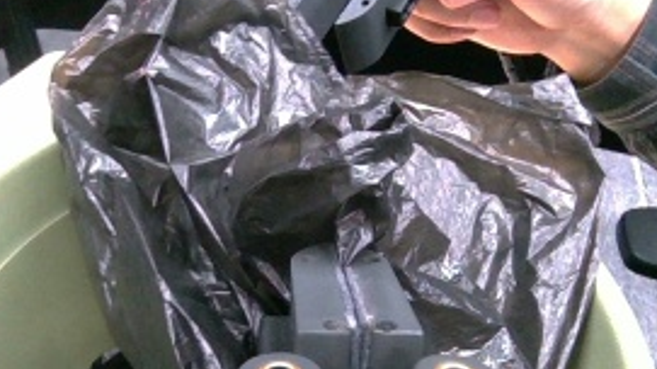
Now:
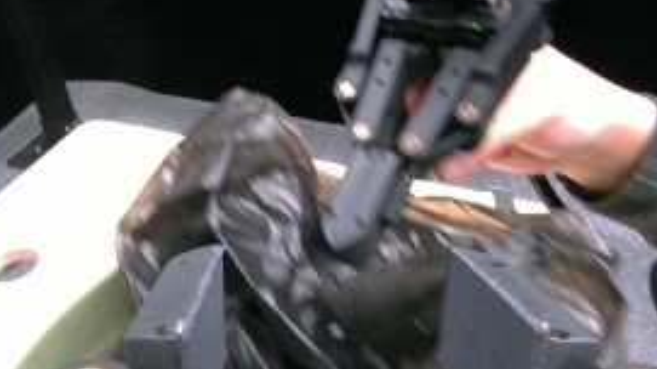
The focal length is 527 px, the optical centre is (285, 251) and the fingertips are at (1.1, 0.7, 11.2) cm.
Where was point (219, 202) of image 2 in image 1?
[165, 51]
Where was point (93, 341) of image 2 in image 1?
[18, 232]
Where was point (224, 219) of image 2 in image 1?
[166, 69]
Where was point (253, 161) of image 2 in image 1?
[208, 4]
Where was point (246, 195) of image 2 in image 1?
[205, 54]
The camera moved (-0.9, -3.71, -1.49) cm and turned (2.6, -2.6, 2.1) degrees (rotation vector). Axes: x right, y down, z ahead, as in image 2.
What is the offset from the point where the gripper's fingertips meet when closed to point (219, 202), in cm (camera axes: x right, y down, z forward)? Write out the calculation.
In image 1: (165, 51)
Lens distortion: small
Without the rotation = (165, 51) rotated by (-2.6, 2.6, -2.1) degrees = (185, 84)
Disparity in y = 84 − 202 = -118 px
Pixels from centre = 84 − 251 = -167 px
Depth = (focal length × move down − pixels from centre × move ahead) ÷ disparity = (527 × (-3.71) − (-167) × (-1.49)) ÷ (-118) = (-1955.17 − 248.83) ÷ (-118) = -2204 ÷ (-118) = 18.7 cm
Right of the camera = (x − centre x) × depth ÷ focal length = (219 − 285) × 18.7 ÷ 527 = -2.3 cm
Down from the camera = (y − centre y) × depth ÷ focal length = (202 − 251) × 18.7 ÷ 527 = -1.7 cm
From the fingertips = (right, down, depth) − fingertips = (-2.3, -1.7, 18.7) − (1.1, 0.7, 11.2) = (-3.4, -2.4, 7.5) cm
Between the fingers? no
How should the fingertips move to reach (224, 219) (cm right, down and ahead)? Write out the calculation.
In image 1: (166, 69)
Lens distortion: small
Without the rotation = (166, 69) rotated by (-2.6, 2.6, -2.1) degrees = (186, 101)
Disparity in y = 101 − 219 = -118 px
Pixels from centre = 101 − 251 = -150 px
Depth = (focal length × move down − pixels from centre × move ahead) ÷ disparity = (527 × (-3.71) − (-150) × (-1.49)) ÷ (-118) = (-1955.17 − 223.5) ÷ (-118) = -2178.67 ÷ (-118) = 18.5 cm
Right of the camera = (x − centre x) × depth ÷ focal length = (224 − 285) × 18.5 ÷ 527 = -2.1 cm
Down from the camera = (y − centre y) × depth ÷ focal length = (219 − 251) × 18.5 ÷ 527 = -1.1 cm
From the fingertips = (right, down, depth) − fingertips = (-2.1, -1.1, 18.5) − (1.1, 0.7, 11.2) = (-3.2, -1.8, 7.3) cm
Between the fingers? no
